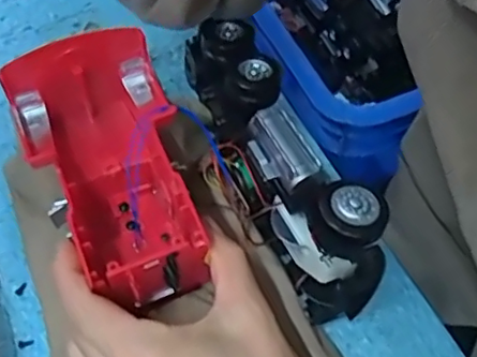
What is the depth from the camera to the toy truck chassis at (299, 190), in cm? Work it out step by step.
Edges: (204, 23), (371, 300)
Physical span parallel to the image plane ≈ 18.9 cm
Span in the image = √((371 − 204)² + (300 − 23)²) = 323 px
Focal length ≈ 620 px
Depth = focal length × physical span / span in the image = 620 × 18.9 / 323 = 36.3 cm
